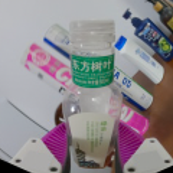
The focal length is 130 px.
> nearer the camera? the spot at 9,146 or the spot at 144,94
Reply in plain English.
Of the two, the spot at 9,146 and the spot at 144,94, the one nearest the camera is the spot at 144,94.
> Is the spot at 5,42 nearer than 10 in to the camera or not?
no
> What is the depth separation between the spot at 7,67 and the spot at 7,126, the farther of the two (inches)? Reply in plain English.
In this image, the spot at 7,126 is behind the spot at 7,67 by roughly 5.6 in.
> Going by depth from the camera, is the spot at 124,120 the nearer one relative to the spot at 123,12?
yes
> Not the pixel distance, the real one: how far is the spot at 7,126 from the spot at 144,94 (inches)? Reply in plain English.
distance from the spot at 7,126 to the spot at 144,94 is roughly 46.1 in
> How far would I have to move to get from the spot at 9,146 to the spot at 123,12 in a straight line (inches)? Reply in plain English.
Taking depth into account, the spot at 9,146 and the spot at 123,12 are 50.8 in apart.
